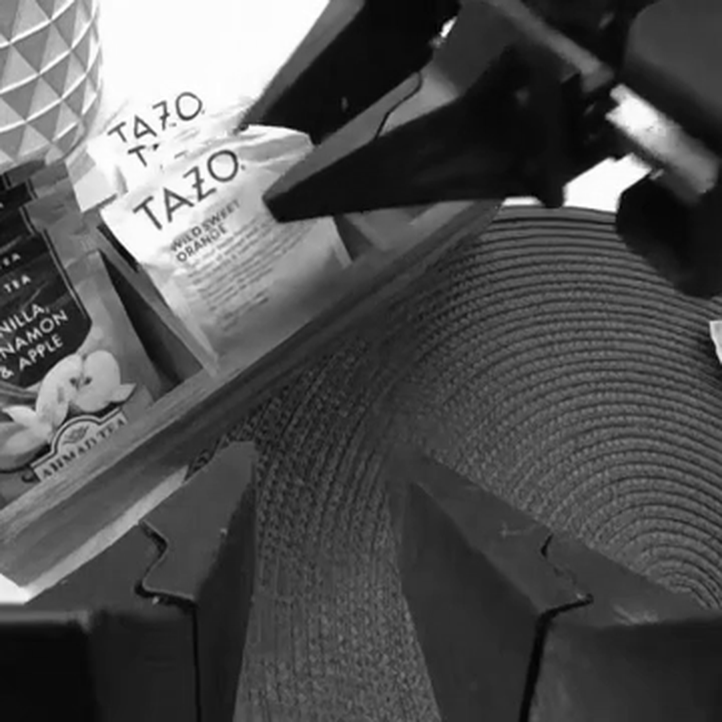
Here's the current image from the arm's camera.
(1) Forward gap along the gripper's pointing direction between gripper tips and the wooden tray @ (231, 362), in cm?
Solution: 10.5
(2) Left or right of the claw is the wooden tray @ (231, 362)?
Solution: left
